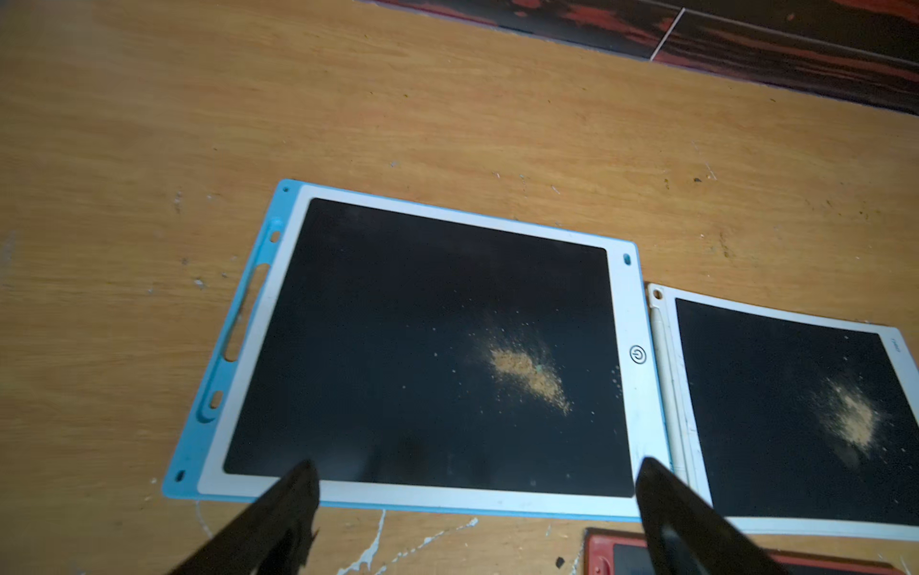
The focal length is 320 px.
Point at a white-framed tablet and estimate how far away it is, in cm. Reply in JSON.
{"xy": [790, 392], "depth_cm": 24.6}
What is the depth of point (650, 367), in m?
0.23
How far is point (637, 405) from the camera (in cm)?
22.0
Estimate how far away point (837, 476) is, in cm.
22.8
